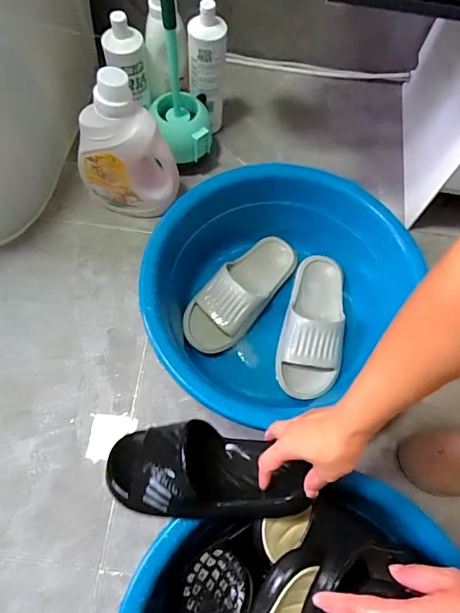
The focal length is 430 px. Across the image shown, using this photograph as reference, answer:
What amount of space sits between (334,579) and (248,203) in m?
0.600

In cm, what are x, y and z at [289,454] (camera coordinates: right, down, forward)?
(6.4, 16.0, 46.2)

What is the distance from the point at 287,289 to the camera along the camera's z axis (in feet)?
2.729

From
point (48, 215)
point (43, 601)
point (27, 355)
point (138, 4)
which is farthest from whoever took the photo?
point (138, 4)

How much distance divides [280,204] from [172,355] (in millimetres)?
369

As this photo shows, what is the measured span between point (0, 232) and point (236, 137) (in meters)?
0.897

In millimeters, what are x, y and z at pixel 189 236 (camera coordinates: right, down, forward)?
(-71, -123, 756)

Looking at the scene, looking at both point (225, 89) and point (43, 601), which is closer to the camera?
point (43, 601)

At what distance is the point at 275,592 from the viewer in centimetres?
45.7

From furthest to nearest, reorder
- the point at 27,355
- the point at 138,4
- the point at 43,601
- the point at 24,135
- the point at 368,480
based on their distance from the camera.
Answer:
the point at 24,135, the point at 138,4, the point at 27,355, the point at 43,601, the point at 368,480

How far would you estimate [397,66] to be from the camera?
110.1cm

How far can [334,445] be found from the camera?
1.369 ft

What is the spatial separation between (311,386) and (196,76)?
656 millimetres

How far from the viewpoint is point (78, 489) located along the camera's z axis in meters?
0.691

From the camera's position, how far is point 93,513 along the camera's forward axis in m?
0.680

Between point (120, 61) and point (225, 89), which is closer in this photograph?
point (120, 61)

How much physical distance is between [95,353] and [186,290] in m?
0.203

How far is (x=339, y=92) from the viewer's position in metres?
1.084

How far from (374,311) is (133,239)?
0.505 metres

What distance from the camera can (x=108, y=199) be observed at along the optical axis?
0.873 m

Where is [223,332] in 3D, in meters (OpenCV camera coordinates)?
(-0.013, 0.047, 0.780)

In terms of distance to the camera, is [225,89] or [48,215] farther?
[225,89]

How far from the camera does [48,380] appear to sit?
76.2 centimetres
